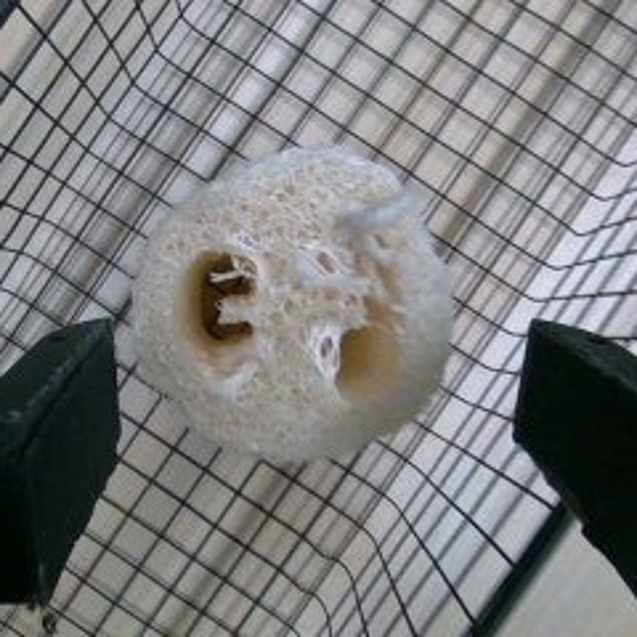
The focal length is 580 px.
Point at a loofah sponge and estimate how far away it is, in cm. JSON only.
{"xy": [293, 301], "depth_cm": 10.6}
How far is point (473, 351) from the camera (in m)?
0.186
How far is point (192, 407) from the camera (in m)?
0.112
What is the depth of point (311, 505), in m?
0.187
